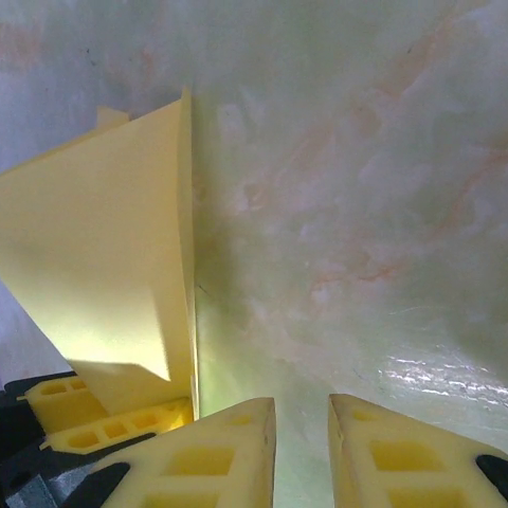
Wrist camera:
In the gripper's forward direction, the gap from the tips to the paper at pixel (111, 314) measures 8.0 centimetres.
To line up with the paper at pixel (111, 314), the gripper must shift left.
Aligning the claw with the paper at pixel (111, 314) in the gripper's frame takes 8.0 centimetres left and 2.5 centimetres down.
